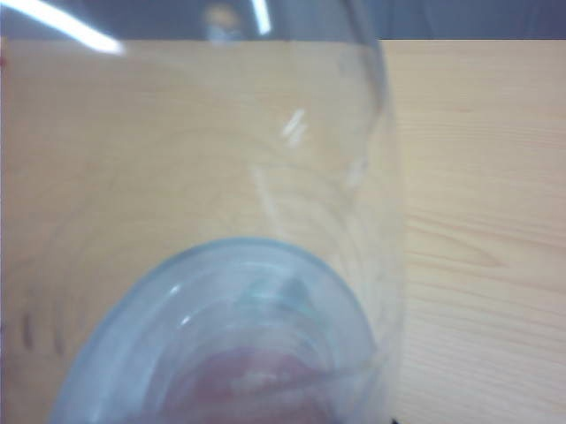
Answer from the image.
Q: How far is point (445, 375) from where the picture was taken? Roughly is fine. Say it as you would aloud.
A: nineteen centimetres
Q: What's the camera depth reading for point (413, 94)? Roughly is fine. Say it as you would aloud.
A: forty-two centimetres
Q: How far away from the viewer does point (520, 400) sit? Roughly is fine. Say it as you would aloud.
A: eighteen centimetres
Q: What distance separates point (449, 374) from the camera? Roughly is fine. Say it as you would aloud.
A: twenty centimetres
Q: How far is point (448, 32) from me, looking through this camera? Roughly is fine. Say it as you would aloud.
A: one hundred fifty-nine centimetres
